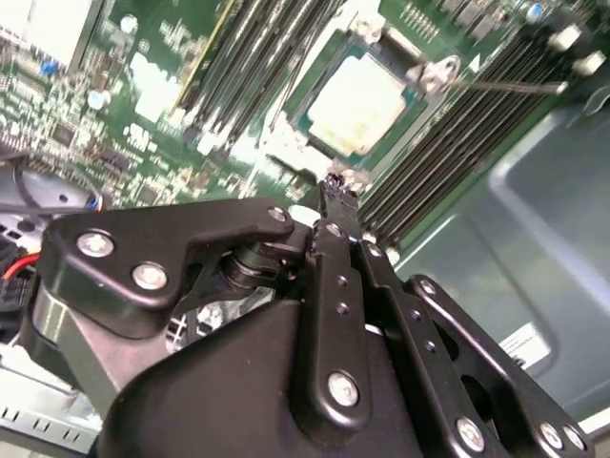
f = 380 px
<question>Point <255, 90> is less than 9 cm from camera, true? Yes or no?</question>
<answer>No.</answer>
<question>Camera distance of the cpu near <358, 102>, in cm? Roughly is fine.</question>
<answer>Around 20 cm.</answer>
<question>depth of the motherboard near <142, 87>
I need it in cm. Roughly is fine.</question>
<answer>Around 21 cm.</answer>
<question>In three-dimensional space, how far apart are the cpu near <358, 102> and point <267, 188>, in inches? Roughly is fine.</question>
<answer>Around 3 in.</answer>
